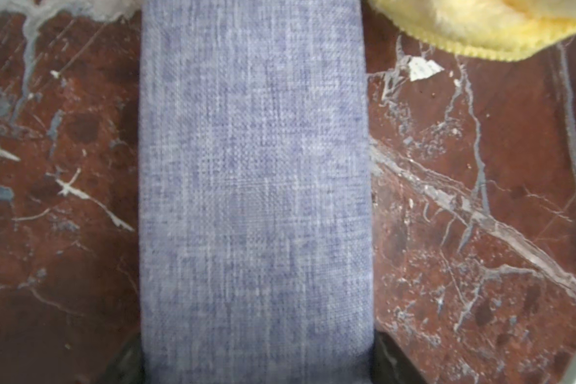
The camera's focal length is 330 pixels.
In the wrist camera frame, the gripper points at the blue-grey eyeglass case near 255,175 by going up.
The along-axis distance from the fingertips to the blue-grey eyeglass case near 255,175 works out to 0.007m.
